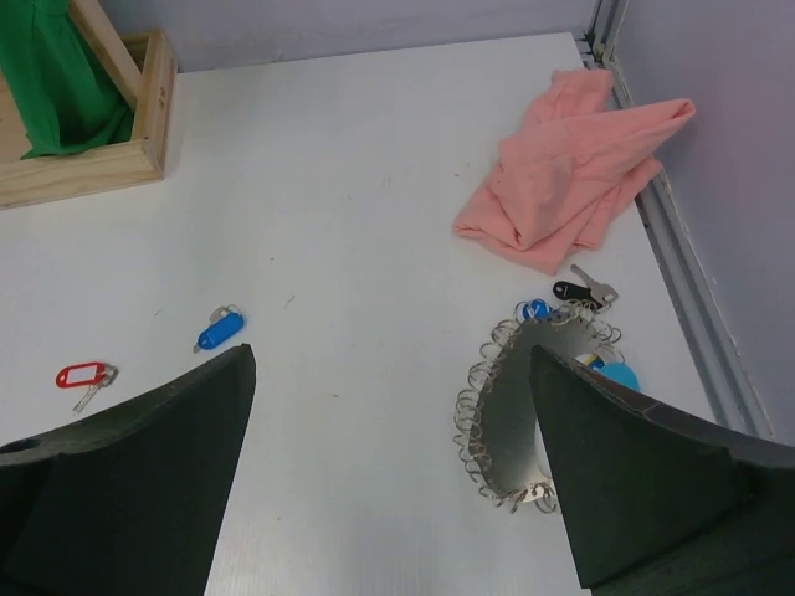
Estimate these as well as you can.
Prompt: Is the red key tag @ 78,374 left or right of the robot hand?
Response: left

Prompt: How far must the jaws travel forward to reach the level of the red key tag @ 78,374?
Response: 15.6 cm

